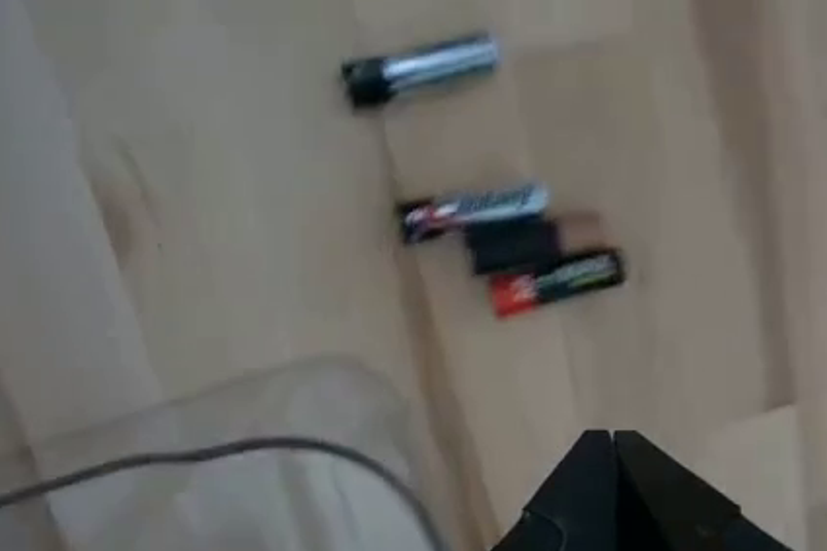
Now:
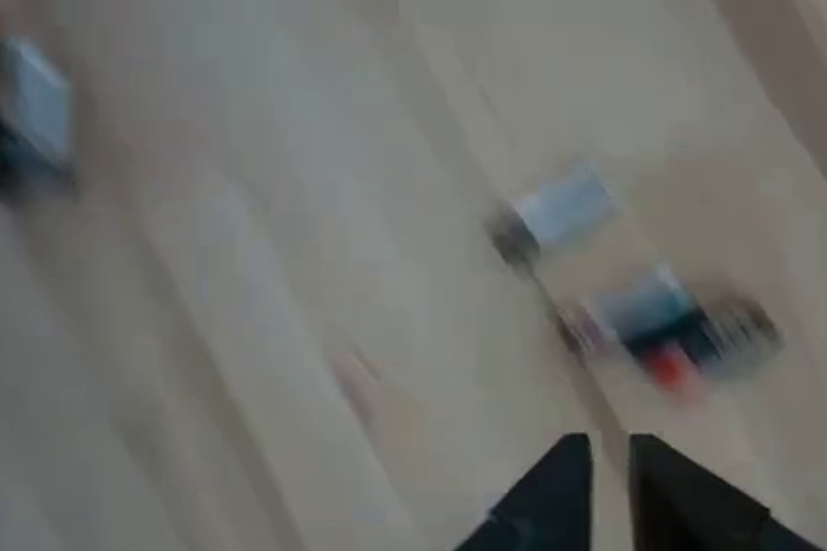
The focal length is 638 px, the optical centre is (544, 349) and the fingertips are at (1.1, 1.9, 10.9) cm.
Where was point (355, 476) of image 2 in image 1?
[92, 313]
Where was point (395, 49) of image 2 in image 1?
out of view
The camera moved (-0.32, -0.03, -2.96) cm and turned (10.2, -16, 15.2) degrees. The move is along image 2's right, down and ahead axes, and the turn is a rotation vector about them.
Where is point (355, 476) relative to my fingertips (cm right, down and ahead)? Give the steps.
Match in image 1: (92, 313)
Lens distortion: too large to triangulate
Depth: about 26.2 cm
Right of the camera = (x - centre x) * depth / focal length = (355 - 544) * 26.2 / 638 = -7.8 cm
Down from the camera = (y - centre y) * depth / focal length = (476 - 349) * 26.2 / 638 = 5.2 cm
From the fingertips = (right, down, depth) - fingertips = (-7.8, 5.2, 26.2) - (1.1, 1.9, 10.9) = (-8.9, 3.3, 15.3) cm
Between the fingers? no
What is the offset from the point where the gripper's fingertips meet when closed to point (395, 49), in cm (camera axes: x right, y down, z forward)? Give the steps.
Match in image 1: out of view, so can't triangulate
Depth: about 25.2 cm
Right of the camera = (x - centre x) * depth / focal length = (395 - 544) * 25.2 / 638 = -5.9 cm
Down from the camera = (y - centre y) * depth / focal length = (49 - 349) * 25.2 / 638 = -11.8 cm
From the fingertips = (right, down, depth) - fingertips = (-5.9, -11.8, 25.2) - (1.1, 1.9, 10.9) = (-7.0, -13.7, 14.3) cm
Between the fingers? no
